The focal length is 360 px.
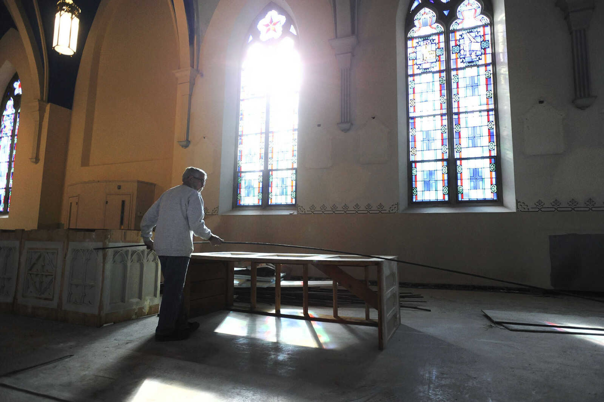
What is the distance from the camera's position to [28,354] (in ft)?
7.99

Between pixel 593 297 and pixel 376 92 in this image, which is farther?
pixel 376 92

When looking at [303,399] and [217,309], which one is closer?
[303,399]

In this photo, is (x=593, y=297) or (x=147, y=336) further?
(x=593, y=297)

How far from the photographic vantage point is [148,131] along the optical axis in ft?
28.7

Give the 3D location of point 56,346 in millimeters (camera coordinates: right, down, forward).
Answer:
(-1818, 1077, 2633)

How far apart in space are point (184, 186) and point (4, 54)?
38.0 ft

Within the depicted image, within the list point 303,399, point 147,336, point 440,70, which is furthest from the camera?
point 440,70

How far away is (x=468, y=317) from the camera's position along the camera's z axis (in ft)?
12.0

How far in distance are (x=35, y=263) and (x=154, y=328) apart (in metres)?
1.54

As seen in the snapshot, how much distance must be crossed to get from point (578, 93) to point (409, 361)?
17.7ft

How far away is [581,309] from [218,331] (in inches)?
163

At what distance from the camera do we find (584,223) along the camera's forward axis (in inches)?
207

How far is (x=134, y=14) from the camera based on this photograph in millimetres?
9375

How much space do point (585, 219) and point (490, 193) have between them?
133 cm

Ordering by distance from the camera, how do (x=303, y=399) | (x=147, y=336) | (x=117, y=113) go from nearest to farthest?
(x=303, y=399) < (x=147, y=336) < (x=117, y=113)

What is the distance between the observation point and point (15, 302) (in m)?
3.71

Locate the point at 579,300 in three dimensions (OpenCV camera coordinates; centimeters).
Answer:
(374, 133, 479)

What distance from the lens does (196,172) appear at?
320cm

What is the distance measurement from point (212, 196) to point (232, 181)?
21.9 inches

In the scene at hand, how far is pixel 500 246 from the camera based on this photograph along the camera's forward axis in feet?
18.4

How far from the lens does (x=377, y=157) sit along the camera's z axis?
6.39 m

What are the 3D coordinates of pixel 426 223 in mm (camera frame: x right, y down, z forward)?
(2106, 387, 6008)
